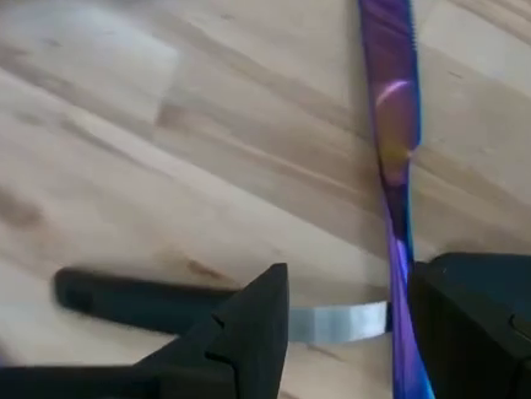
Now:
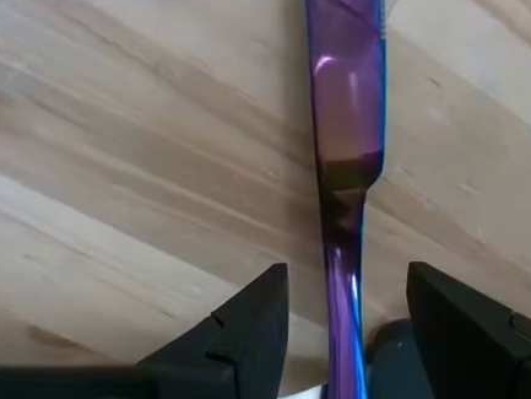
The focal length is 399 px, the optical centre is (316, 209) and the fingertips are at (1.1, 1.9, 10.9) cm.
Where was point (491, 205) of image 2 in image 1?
[510, 163]
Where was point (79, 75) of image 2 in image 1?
[227, 94]
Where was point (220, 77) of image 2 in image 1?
[310, 86]
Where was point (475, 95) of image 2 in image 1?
[488, 82]
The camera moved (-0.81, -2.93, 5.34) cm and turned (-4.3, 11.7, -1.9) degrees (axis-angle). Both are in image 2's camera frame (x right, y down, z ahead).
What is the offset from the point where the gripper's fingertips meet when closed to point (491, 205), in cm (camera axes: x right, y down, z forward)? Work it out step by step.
Match in image 1: (510, 163)
Lens distortion: small
With the camera's turn undone = (510, 163) rotated by (4.3, -11.7, 1.9) degrees = (420, 142)
Parallax in x = 420 − 491 = -71 px
Pixels from centre = 420 − 316 = 104 px
Depth = (focal length × move right − pixels from centre × move ahead) ÷ parallax = (399 × (-0.81) − 104 × 5.34) ÷ (-71) = (-323.19 − 555.36) ÷ (-71) = -878.55 ÷ (-71) = 12.4 cm
Right of the camera = (x − centre x) × depth ÷ focal length = (491 − 316) × 12.4 ÷ 399 = 5.4 cm
Down from the camera = (y − centre y) × depth ÷ focal length = (205 − 209) × 12.4 ÷ 399 = -0.1 cm
From the fingertips = (right, down, depth) − fingertips = (5.4, -0.1, 12.4) − (1.1, 1.9, 10.9) = (4.3, -2.0, 1.5) cm
Would closing now pinch that exact spot? no
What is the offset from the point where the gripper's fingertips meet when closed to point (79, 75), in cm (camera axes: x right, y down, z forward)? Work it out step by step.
Match in image 1: (227, 94)
Lens distortion: small
With the camera's turn undone = (227, 94) rotated by (4.3, -11.7, 1.9) degrees = (137, 47)
Parallax in x = 137 − 79 = 58 px
Pixels from centre = 137 − 316 = -179 px
Depth = (focal length × move right − pixels from centre × move ahead) ÷ parallax = (399 × (-0.81) − (-179) × 5.34) ÷ 58 = (-323.19 − (-955.86)) ÷ 58 = 632.67 ÷ 58 = 10.9 cm
Right of the camera = (x − centre x) × depth ÷ focal length = (79 − 316) × 10.9 ÷ 399 = -6.5 cm
Down from the camera = (y − centre y) × depth ÷ focal length = (75 − 209) × 10.9 ÷ 399 = -3.7 cm
From the fingertips = (right, down, depth) − fingertips = (-6.5, -3.7, 10.9) − (1.1, 1.9, 10.9) = (-7.6, -5.6, 0.0) cm
Would closing now pinch that exact spot? no
